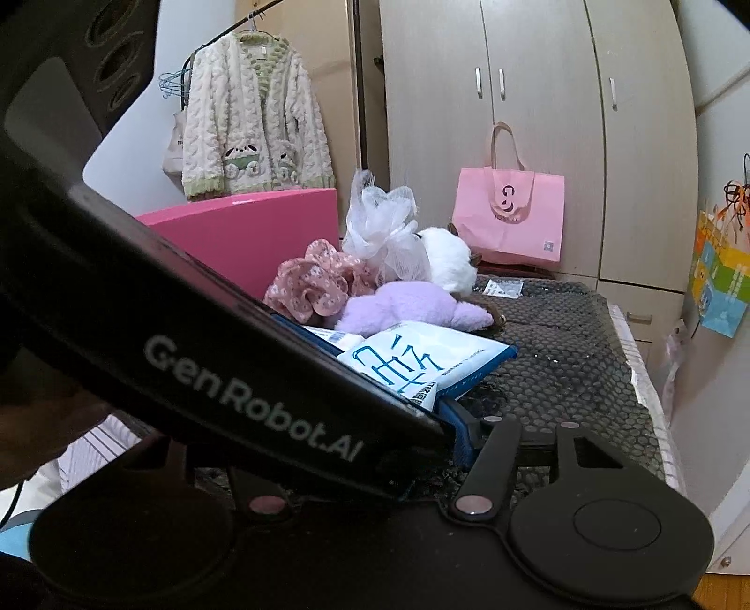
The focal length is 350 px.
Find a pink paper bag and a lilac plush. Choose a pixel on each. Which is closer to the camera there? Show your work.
Pink paper bag: pixel (506, 212), depth ≈ 86.7 cm
Lilac plush: pixel (397, 301), depth ≈ 26.0 cm
Compare the depths: 26.0 < 86.7
Closer to the camera: lilac plush
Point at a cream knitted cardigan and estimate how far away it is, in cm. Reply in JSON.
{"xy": [253, 125], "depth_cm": 94.6}
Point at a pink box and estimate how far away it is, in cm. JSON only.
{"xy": [243, 236], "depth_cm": 30.5}
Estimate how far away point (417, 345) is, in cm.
19.4
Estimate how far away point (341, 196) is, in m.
1.308
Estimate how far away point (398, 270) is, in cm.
29.7
